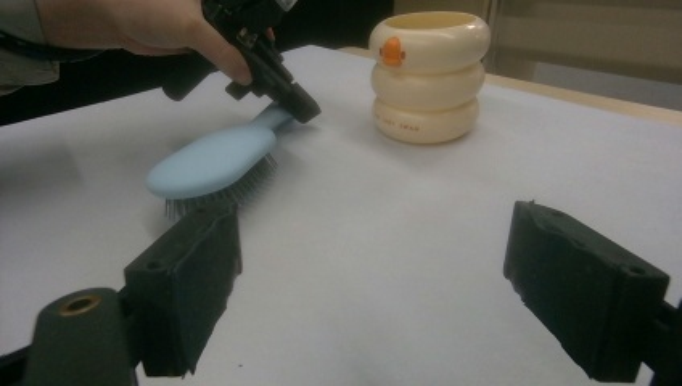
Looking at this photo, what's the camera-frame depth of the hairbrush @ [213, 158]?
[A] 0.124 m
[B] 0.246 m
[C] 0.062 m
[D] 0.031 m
[B] 0.246 m
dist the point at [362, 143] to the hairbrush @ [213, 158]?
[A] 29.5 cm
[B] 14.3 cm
[B] 14.3 cm
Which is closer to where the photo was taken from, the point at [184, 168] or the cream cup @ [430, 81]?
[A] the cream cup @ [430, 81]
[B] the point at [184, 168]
[B] the point at [184, 168]
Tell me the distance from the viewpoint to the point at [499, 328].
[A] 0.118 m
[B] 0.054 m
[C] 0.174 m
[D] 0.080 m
[C] 0.174 m
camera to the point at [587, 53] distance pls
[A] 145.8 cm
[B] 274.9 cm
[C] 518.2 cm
[A] 145.8 cm
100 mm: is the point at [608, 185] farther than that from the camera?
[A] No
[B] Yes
[B] Yes
